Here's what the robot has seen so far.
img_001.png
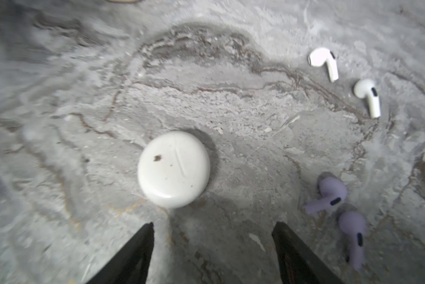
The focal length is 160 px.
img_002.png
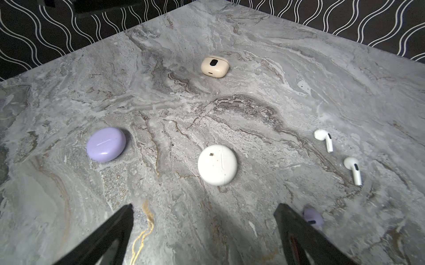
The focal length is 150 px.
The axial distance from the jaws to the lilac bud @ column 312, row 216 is 36 millimetres.
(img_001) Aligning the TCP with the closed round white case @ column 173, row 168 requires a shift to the left.
